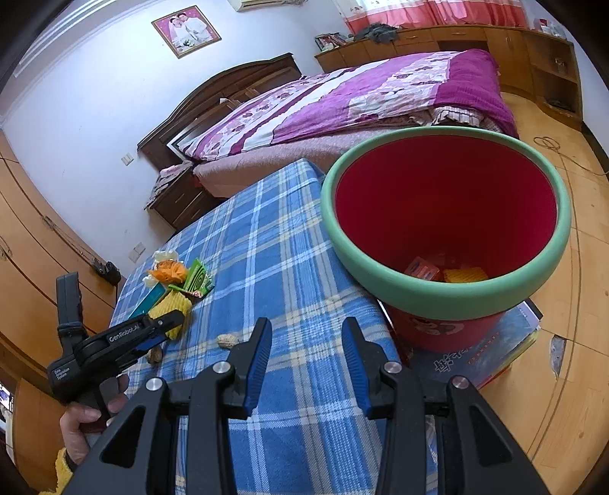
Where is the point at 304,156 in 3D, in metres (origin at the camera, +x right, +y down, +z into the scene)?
(-0.004, -0.381, 0.761)

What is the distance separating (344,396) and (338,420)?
18 mm

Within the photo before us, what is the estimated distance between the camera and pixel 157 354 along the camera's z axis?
9.59 inches

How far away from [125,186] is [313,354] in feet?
7.034

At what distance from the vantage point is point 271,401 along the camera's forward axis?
157 mm

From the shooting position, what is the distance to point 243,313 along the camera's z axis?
0.229 metres

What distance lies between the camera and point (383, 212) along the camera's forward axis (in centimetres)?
29.7

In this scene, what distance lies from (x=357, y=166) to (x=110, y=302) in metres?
1.510

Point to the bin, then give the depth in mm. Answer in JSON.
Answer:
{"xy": [445, 297], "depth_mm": 121}

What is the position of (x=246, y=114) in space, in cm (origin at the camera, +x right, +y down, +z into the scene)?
(-49.9, -127.8, 164.8)

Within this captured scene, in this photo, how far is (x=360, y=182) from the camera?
25.8 cm

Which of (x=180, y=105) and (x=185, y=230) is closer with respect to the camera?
(x=185, y=230)

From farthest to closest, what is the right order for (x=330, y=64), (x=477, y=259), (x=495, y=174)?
(x=330, y=64) > (x=477, y=259) > (x=495, y=174)

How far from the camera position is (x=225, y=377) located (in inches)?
2.84

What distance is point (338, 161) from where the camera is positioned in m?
0.239

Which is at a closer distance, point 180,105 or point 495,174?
point 495,174

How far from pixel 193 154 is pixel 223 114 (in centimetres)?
57.0

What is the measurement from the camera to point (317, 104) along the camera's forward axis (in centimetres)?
87.8
